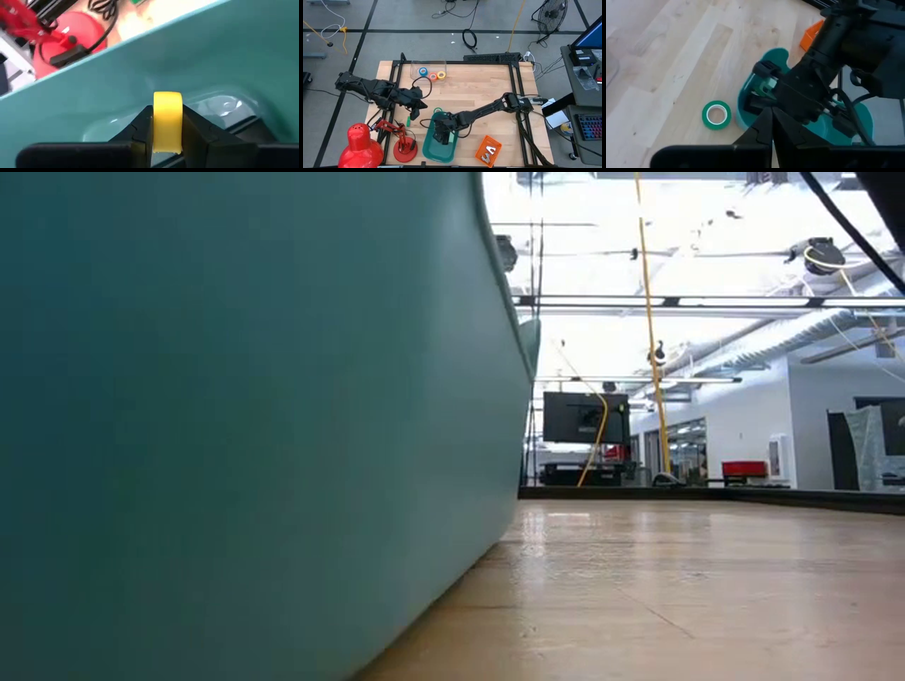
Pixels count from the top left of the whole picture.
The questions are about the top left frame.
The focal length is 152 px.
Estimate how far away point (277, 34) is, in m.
0.09
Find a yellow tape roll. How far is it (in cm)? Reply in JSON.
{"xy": [168, 118], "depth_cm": 9.0}
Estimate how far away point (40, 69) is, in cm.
24.7
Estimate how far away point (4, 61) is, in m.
0.35
